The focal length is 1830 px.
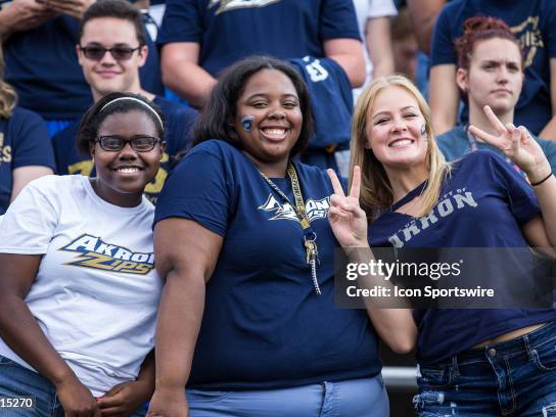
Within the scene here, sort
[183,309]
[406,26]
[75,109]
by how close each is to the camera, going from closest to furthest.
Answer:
[183,309]
[75,109]
[406,26]

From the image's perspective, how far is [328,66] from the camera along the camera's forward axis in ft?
28.9

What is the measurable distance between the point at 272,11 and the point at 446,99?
1.03m

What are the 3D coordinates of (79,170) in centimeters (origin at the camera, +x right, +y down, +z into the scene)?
(-93, -18, 859)

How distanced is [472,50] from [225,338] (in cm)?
320

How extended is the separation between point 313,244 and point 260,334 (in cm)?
45

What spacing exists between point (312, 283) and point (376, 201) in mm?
860

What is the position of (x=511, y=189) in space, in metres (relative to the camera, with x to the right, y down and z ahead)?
(0.85, -0.07, 6.64)

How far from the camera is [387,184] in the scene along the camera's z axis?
24.2 ft

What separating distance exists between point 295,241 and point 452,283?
58cm

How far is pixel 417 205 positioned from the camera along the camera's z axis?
685 cm

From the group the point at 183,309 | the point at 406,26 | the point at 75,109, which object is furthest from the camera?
the point at 406,26

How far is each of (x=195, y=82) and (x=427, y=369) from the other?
304cm

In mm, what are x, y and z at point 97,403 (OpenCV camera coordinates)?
(-626, 675, 6359)

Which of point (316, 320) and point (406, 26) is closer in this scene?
point (316, 320)

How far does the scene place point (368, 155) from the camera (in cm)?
742

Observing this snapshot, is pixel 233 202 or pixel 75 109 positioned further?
pixel 75 109

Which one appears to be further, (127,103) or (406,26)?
(406,26)

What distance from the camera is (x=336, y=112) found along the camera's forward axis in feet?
28.0

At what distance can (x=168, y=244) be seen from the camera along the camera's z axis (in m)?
6.29

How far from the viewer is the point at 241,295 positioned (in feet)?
21.0

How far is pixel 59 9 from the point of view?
9.82 m

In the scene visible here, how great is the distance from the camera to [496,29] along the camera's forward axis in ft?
29.9
